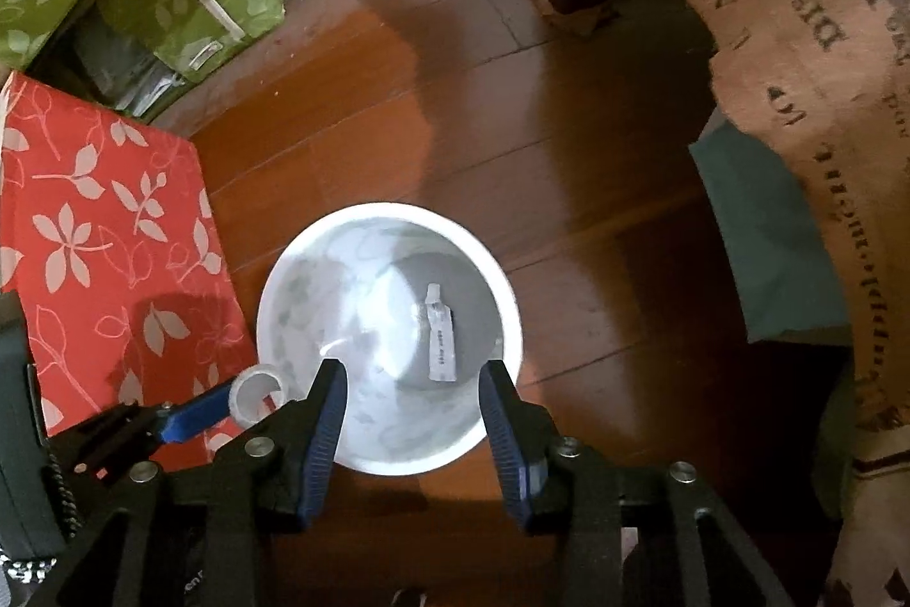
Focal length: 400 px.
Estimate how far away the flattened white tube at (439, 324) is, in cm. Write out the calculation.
Physical size ≈ 10.4 cm
Edges: (437, 284), (443, 382)
Size in the image = √((443 - 437)² + (382 - 284)²) = 98 px
Distance = focal length × physical size / size in the image = 400 × 10.4 / 98 = 42.4 cm
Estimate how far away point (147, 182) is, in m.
0.38
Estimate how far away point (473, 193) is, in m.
0.41
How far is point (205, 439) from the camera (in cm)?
31.8
